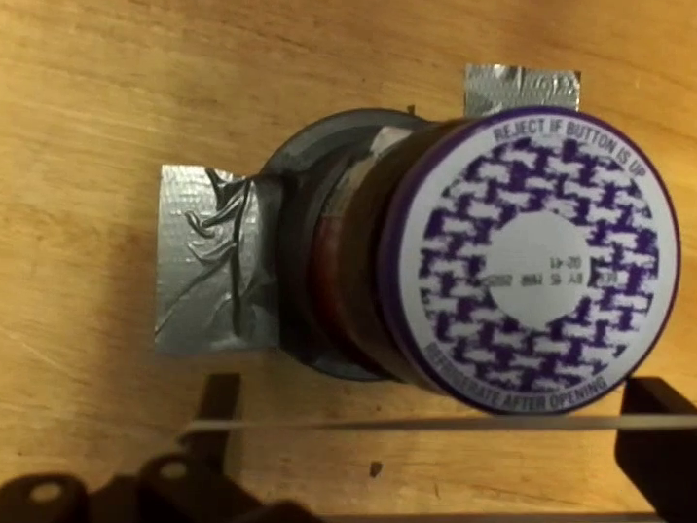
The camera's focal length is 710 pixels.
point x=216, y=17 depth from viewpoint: 264 millimetres.
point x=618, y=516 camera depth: 312 millimetres.
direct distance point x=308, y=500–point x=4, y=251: 151 millimetres.
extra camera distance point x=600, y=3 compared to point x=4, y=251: 50 millimetres.
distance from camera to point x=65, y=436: 258 millimetres.
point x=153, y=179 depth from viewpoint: 261 millimetres.
